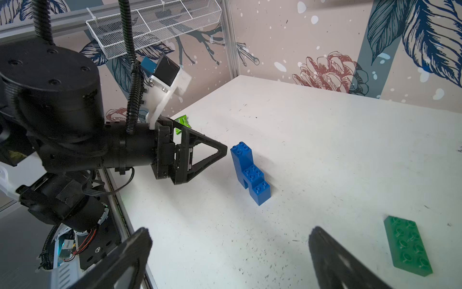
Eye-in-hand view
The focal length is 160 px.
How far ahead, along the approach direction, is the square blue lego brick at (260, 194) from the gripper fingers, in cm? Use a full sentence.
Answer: The fingertips would draw even with the square blue lego brick at (260, 194) after a forward move of 17.8 cm.
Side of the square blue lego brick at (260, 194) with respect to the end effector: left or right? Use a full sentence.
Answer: With respect to the fingers, the square blue lego brick at (260, 194) is located on the right.
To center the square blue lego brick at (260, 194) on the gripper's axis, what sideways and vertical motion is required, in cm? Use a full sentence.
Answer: The alignment correction needed for the square blue lego brick at (260, 194) in the gripper's own frame is 5.8 cm right and 13.6 cm down.
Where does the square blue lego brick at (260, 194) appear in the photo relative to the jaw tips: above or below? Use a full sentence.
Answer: In the photo, the square blue lego brick at (260, 194) is above the jaw tips.
